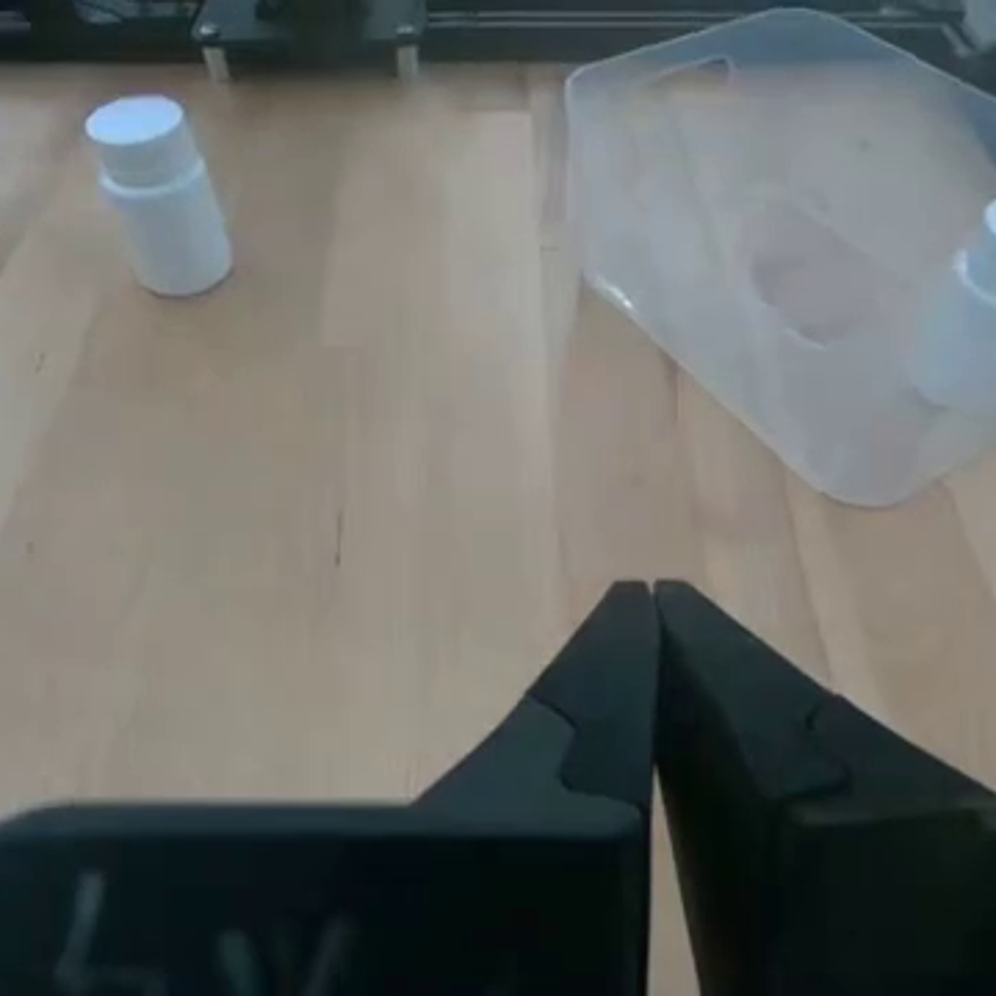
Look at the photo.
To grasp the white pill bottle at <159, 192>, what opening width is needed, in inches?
1.4

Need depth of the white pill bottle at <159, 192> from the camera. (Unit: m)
0.348

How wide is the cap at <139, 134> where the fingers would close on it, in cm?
3.4

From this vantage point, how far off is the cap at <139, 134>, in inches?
13.2

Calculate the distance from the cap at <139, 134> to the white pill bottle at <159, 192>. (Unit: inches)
0.9

